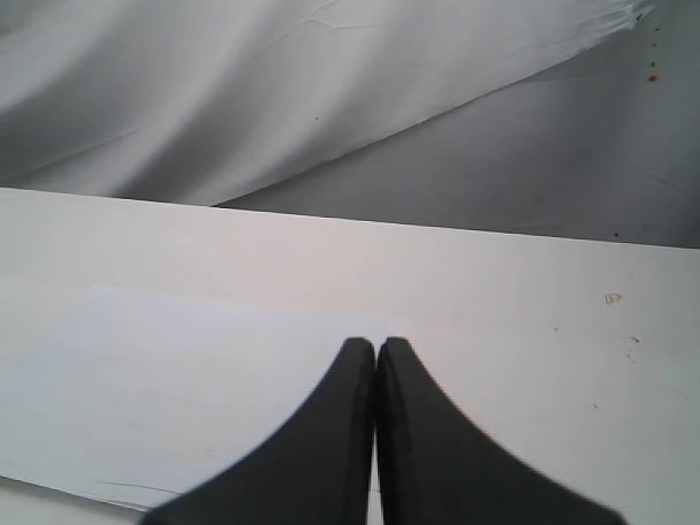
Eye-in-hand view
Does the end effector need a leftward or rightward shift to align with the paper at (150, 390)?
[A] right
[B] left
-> B
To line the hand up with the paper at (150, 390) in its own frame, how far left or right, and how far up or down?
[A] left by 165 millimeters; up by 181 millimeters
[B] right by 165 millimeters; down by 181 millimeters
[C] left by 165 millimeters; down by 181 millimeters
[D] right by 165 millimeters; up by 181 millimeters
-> C
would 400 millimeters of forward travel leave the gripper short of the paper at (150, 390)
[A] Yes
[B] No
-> B
